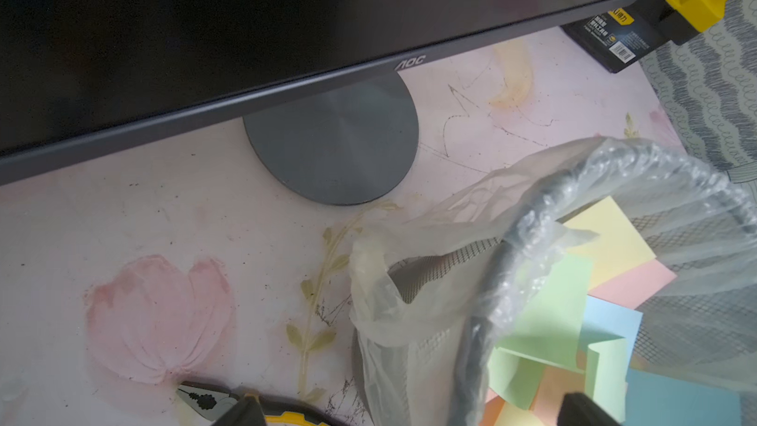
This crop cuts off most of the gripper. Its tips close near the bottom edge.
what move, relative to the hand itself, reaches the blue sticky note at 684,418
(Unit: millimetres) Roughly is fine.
169 mm right, 94 mm down, 63 mm forward.

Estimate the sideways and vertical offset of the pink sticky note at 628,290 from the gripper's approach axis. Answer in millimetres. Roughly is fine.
143 mm right, 35 mm down.

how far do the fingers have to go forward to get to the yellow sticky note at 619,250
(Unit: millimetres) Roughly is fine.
Around 106 mm.

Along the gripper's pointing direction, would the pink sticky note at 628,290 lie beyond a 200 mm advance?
No.

